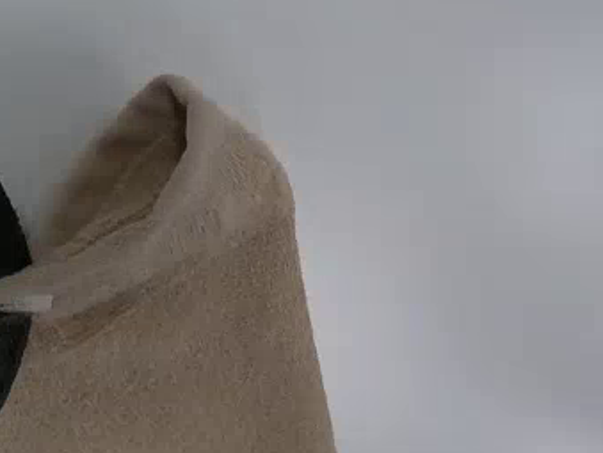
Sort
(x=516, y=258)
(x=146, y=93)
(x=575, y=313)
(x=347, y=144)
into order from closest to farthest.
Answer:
(x=146, y=93)
(x=347, y=144)
(x=516, y=258)
(x=575, y=313)

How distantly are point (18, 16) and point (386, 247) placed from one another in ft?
0.664

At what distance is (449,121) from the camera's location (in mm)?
361

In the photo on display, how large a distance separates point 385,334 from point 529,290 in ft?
0.491

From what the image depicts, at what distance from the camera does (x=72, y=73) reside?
214 millimetres

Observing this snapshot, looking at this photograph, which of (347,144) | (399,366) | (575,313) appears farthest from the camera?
(575,313)

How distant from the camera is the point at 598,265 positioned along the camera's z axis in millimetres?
535

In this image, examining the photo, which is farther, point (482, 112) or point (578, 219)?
point (578, 219)

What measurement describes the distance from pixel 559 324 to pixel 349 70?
29.9 centimetres

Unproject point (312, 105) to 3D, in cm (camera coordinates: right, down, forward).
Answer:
(0.4, -4.8, 29.0)

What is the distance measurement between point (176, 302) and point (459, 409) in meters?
0.247

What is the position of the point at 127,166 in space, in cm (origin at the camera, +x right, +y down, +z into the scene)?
(-5.8, -2.0, 23.2)

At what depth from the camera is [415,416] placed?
1.305 feet

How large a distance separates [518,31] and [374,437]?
0.759ft

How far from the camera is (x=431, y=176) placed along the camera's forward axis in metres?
0.360

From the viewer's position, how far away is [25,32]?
0.662 feet

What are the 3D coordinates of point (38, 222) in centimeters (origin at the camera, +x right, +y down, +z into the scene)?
(-8.2, -0.1, 21.5)

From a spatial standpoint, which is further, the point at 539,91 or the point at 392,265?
the point at 539,91

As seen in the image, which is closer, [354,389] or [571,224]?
[354,389]

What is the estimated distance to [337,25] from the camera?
29.1 cm

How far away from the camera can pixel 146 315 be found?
244mm

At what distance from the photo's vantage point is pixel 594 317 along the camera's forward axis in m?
0.550

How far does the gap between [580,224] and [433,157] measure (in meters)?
0.192
